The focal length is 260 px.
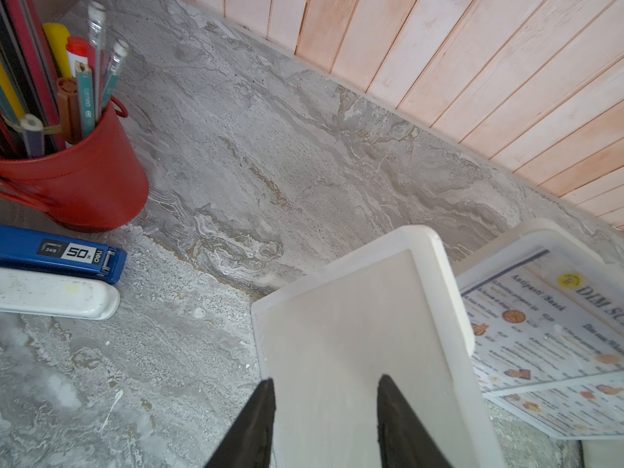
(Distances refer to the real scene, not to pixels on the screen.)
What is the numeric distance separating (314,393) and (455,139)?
499mm

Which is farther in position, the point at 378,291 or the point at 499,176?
the point at 499,176

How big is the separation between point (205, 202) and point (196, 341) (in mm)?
140

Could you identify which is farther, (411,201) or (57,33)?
(411,201)

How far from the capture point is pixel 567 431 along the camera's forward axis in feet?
1.020

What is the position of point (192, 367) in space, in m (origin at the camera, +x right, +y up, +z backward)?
(-0.113, -0.120, -0.255)

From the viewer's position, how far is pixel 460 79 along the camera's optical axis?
1.336ft

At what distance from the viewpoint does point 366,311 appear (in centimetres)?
14.2

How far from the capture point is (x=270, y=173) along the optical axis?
34.3 cm

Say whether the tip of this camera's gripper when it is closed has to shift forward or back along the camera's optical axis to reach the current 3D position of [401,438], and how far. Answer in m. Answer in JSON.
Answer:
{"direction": "back", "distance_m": 0.030}

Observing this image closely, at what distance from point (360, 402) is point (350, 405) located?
1.1cm

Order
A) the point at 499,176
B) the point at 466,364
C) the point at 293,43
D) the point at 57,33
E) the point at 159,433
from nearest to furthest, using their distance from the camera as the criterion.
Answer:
1. the point at 466,364
2. the point at 57,33
3. the point at 159,433
4. the point at 293,43
5. the point at 499,176

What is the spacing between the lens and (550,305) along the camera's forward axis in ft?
0.570

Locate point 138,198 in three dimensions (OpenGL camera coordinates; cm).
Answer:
(-17.3, 3.3, -27.4)

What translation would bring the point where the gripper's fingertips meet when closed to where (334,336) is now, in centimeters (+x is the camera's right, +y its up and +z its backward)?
(0.9, -0.9, -7.0)

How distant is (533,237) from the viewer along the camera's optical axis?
147mm

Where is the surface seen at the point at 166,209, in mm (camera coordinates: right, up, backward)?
(-156, 24, -294)

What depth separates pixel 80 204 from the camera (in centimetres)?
22.4

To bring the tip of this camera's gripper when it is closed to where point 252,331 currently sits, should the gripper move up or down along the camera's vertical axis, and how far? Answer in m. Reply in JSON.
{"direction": "down", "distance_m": 0.044}

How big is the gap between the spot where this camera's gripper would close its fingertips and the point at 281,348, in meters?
0.138

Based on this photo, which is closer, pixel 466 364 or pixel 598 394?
pixel 466 364

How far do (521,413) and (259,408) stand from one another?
413mm

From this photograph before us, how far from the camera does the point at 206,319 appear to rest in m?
0.271

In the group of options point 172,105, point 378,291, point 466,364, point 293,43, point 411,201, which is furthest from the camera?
point 293,43

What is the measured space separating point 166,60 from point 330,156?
0.240m

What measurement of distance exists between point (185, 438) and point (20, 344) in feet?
0.507

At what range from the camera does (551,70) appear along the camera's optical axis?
0.367 meters
